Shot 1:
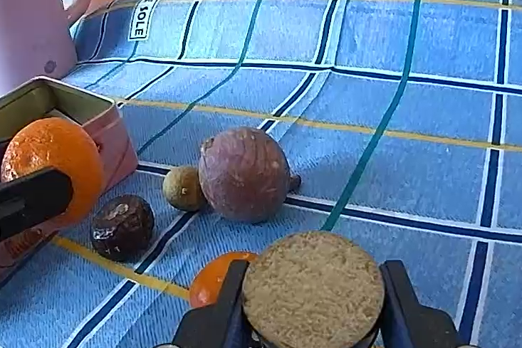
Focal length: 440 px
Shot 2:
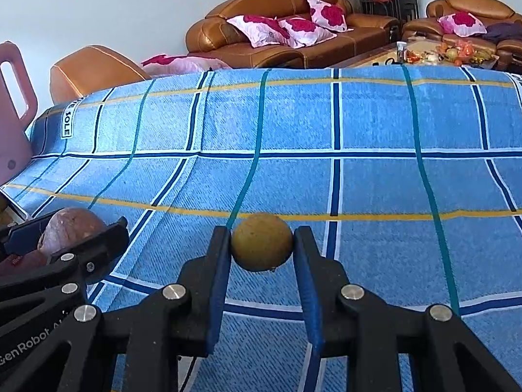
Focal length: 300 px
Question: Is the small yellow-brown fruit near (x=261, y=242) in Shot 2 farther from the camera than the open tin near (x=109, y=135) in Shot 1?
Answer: No

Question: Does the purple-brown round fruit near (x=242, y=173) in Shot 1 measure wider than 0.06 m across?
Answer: No

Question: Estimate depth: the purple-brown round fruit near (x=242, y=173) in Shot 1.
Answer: ~0.205 m

